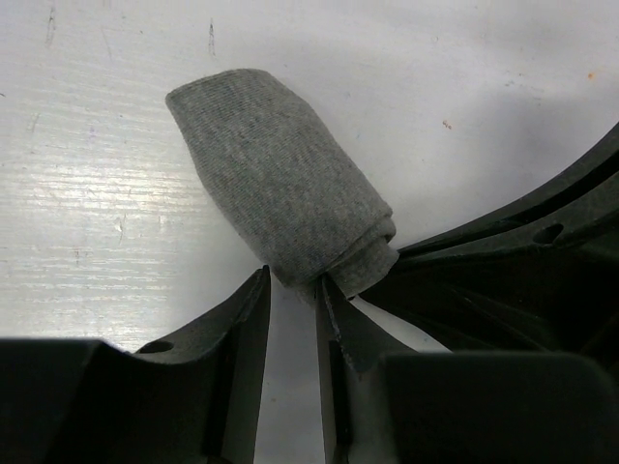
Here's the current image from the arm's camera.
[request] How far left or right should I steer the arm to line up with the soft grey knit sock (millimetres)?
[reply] 6 to the left
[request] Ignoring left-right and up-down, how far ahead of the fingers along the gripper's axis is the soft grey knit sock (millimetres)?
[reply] 22
